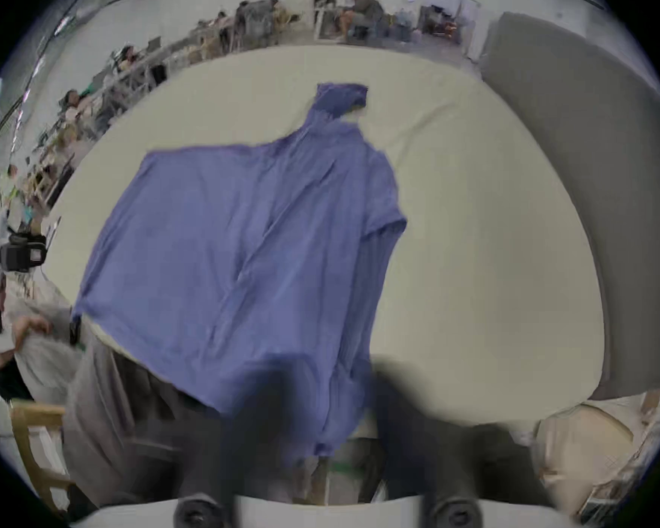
### How far into the scene is the surface at (434, 90), counting from the camera in centimetres?
48.3

### Tell me the distance from the camera to the surface at (245, 208). [centimetres]
27.6

### Where along the depth axis is the surface at (400, 317), counting from the camera in centimetres?
22.3

### Which has the lower depth value, the surface at (372, 121) or the surface at (172, 278)?
surface at (172, 278)

### How far is the surface at (335, 208) from where the picture was taken in centimetres?
27.3

